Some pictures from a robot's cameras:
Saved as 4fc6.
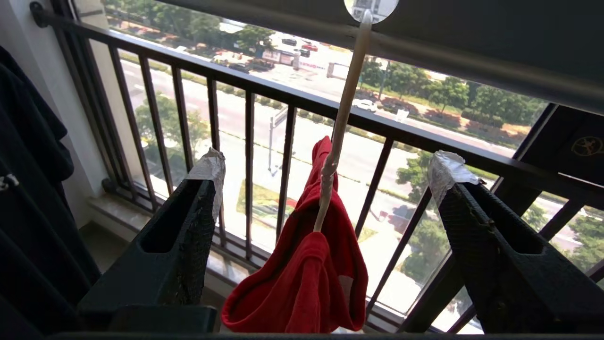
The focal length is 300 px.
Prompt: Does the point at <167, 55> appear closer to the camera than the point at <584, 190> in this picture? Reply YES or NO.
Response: NO

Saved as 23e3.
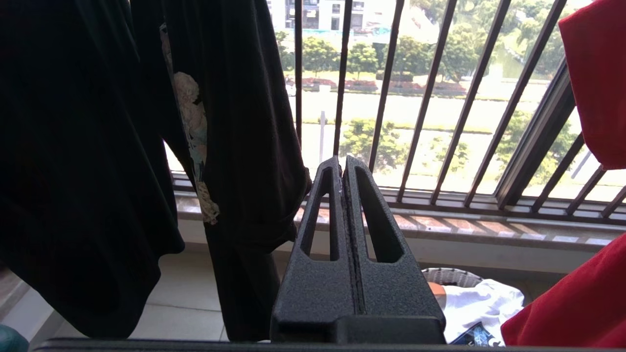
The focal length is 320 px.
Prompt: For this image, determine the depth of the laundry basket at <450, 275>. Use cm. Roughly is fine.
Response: 106 cm

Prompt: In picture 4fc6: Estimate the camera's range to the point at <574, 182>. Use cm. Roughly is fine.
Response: 50 cm

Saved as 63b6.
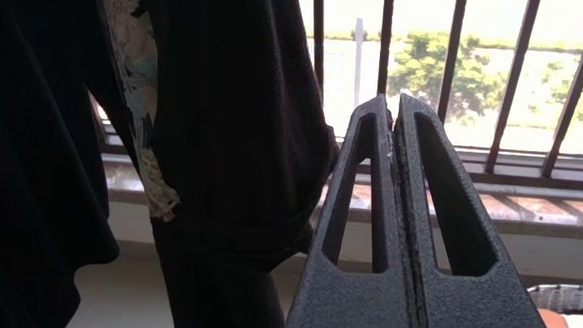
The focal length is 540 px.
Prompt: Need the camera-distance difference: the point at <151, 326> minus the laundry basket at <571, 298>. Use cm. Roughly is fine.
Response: 45 cm

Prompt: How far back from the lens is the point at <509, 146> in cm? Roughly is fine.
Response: 138 cm

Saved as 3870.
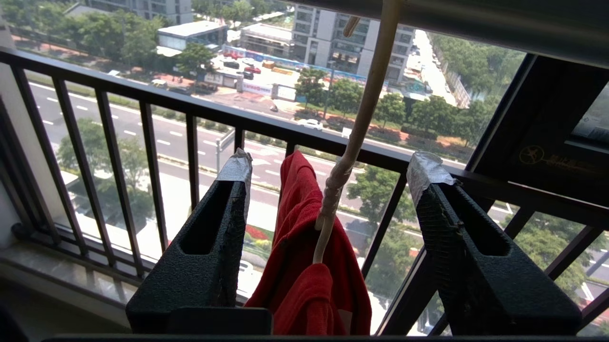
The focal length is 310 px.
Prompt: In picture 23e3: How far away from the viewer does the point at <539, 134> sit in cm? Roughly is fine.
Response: 120 cm

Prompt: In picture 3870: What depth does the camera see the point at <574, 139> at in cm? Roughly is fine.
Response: 48 cm

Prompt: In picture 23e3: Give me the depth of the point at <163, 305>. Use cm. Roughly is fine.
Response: 134 cm

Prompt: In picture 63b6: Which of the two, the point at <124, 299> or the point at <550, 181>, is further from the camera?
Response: the point at <124, 299>

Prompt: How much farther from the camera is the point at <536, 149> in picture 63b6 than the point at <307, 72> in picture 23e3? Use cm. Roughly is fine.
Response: 25 cm

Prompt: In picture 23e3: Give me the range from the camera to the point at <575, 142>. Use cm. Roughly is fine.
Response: 125 cm

